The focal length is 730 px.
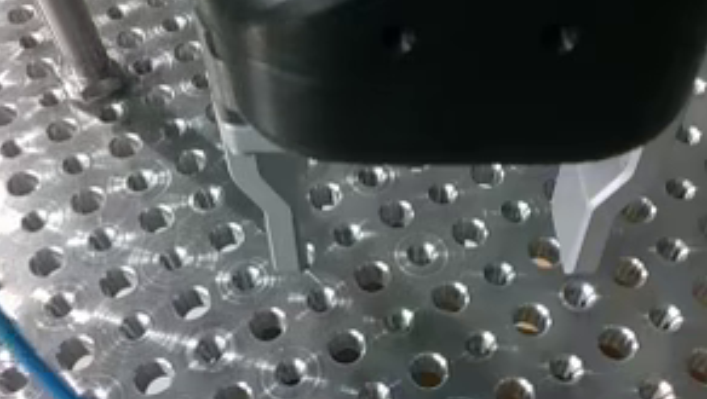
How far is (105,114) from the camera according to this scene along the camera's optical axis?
0.727 feet

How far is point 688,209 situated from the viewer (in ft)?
0.624

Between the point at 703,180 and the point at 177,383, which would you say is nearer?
the point at 177,383

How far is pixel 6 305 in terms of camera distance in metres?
0.184

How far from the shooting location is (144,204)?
0.656ft

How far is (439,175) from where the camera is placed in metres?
0.200

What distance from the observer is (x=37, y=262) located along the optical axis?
193 mm

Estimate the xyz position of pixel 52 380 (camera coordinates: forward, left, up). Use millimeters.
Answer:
(171, 69, -42)

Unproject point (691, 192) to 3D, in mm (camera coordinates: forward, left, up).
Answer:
(194, -90, 2)

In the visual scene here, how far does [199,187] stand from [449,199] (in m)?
0.068

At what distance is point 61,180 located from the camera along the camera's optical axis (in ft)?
0.677

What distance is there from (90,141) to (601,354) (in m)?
0.149

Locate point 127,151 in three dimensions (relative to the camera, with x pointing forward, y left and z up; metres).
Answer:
(0.214, 0.065, 0.014)

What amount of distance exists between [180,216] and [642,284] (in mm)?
120

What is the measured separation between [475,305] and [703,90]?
10.0 cm

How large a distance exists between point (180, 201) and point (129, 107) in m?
0.040

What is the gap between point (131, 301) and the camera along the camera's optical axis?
0.183 meters

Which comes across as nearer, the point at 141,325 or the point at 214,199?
the point at 141,325

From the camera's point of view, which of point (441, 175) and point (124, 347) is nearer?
point (124, 347)

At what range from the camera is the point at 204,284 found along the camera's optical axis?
18.5 cm

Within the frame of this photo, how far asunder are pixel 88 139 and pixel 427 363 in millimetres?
117
